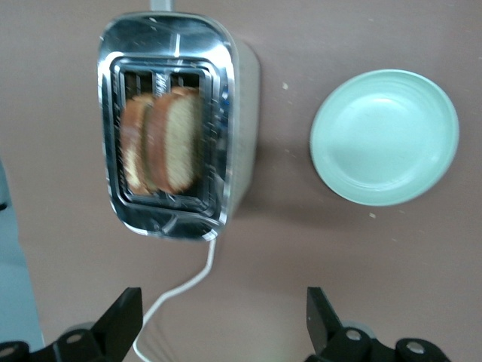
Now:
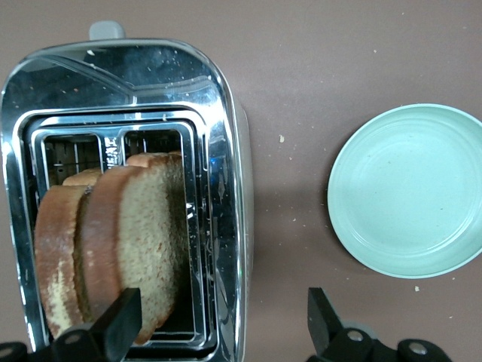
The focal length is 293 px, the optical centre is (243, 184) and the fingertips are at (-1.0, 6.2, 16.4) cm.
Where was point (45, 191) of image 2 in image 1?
[121, 103]
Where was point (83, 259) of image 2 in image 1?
[145, 139]
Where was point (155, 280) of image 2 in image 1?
[181, 162]
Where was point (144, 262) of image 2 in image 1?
[177, 149]
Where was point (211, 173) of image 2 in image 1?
[219, 103]
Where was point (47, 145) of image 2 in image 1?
[124, 75]
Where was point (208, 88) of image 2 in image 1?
[221, 49]
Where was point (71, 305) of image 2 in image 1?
[137, 163]
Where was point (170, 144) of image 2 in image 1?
[197, 82]
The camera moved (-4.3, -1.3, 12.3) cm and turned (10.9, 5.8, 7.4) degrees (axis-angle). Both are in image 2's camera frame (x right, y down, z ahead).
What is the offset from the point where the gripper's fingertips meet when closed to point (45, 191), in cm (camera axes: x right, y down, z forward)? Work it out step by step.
Match in image 1: (121, 103)
Lens distortion: small
Corrected for the turn = (121, 103) rotated by (-10.9, -5.8, -7.4) degrees = (83, 176)
Shift in x = 83 - 45 = 38 px
Pixels from centre = 83 - 243 = -160 px
Depth = (focal length · move right - pixels from centre · move ahead) / shift = (293 · (-4.3) - (-160) · 12.3) / 38 = (-1259.9 - (-1968)) / 38 = 708.1 / 38 = 18.6 cm
Right of the camera ≈ -12.7 cm
Down from the camera ≈ 0.5 cm
Offset = (right, down, depth) - fingertips = (-12.7, 0.5, 18.6) - (-1.0, 6.2, 16.4) = (-11.7, -5.7, 2.2) cm
If I closed now, would that point be between the fingertips? no
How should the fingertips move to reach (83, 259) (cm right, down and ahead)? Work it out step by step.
Match in image 1: (145, 139)
Lens distortion: small
Corrected for the turn = (145, 139) rotated by (-10.9, -5.8, -7.4) degrees = (110, 210)
Shift in y = 210 - 259 = -49 px
Pixels from centre = 210 - 184 = 26 px
Depth = (focal length · move down - pixels from centre · move ahead) / shift = (293 · (-1.3) - 26 · 12.3) / (-49) = (-380.9 - 319.8) / (-49) = -700.7 / (-49) = 14.3 cm
Right of the camera = (x - centre x) · depth / focal length = (83 - 243) · 14.3 / 293 = -7.8 cm
Down from the camera = (y - centre y) · depth / focal length = (259 - 184) · 14.3 / 293 = 3.7 cm
Offset = (right, down, depth) - fingertips = (-7.8, 3.7, 14.3) - (-1.0, 6.2, 16.4) = (-6.8, -2.5, -2.1) cm
If I closed now, would that point be between the fingertips? no
